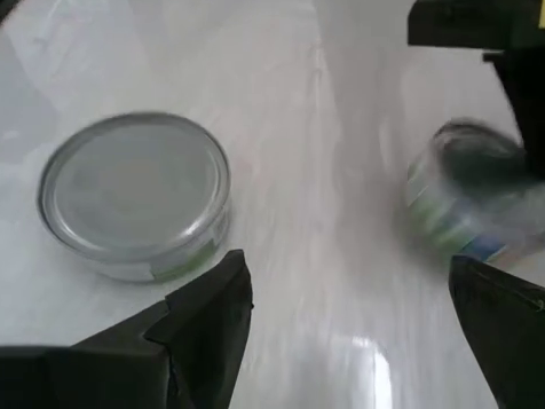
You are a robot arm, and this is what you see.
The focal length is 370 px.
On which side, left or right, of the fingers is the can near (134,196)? Left
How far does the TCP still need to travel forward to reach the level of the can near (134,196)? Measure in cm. 6.9 centimetres
